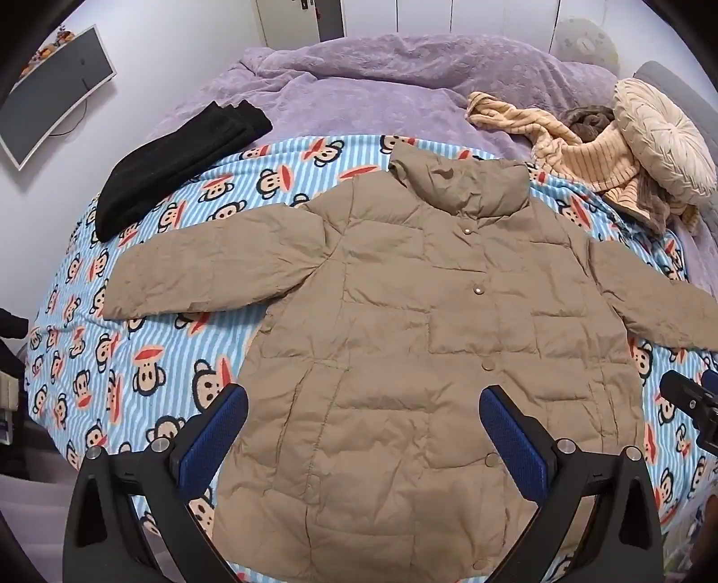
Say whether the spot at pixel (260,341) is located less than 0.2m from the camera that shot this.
no
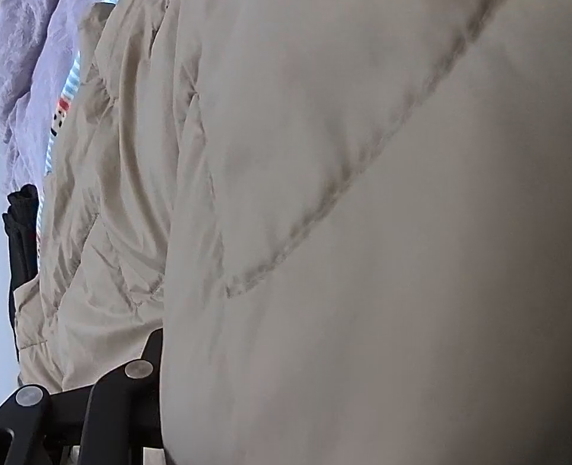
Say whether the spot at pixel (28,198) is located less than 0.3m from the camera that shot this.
no
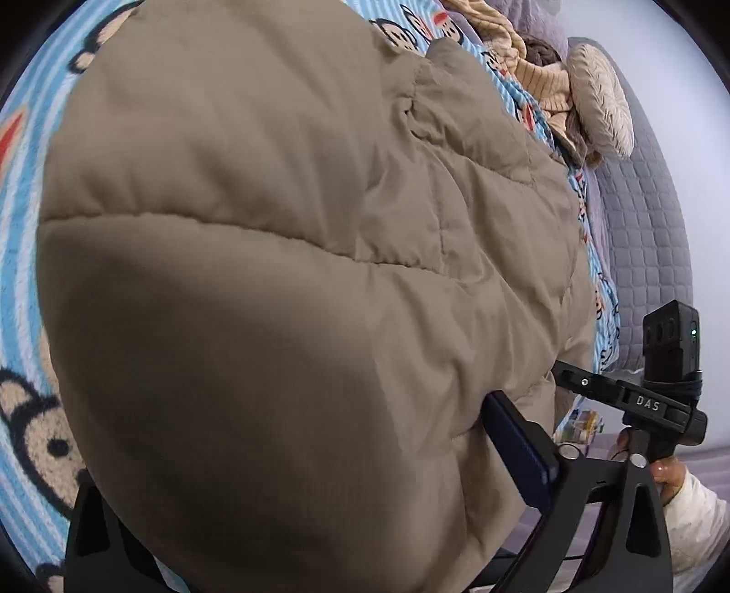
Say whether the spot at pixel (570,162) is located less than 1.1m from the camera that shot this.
yes
